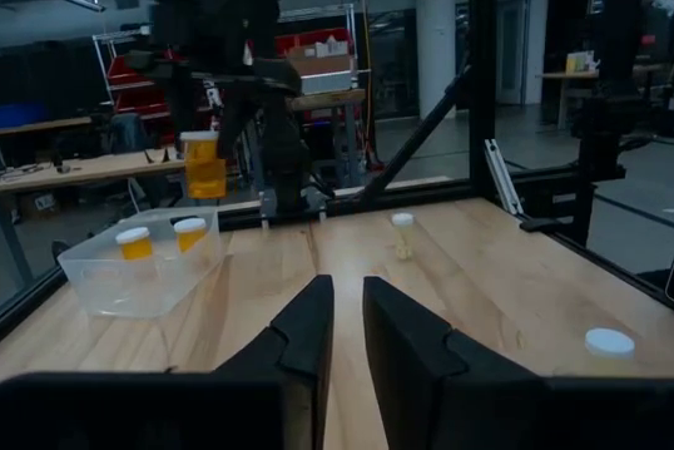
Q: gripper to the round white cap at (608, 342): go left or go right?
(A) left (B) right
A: B
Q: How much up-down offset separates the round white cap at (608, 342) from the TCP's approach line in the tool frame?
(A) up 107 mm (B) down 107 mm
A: B
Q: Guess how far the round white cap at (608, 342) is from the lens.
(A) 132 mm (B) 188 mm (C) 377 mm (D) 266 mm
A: D
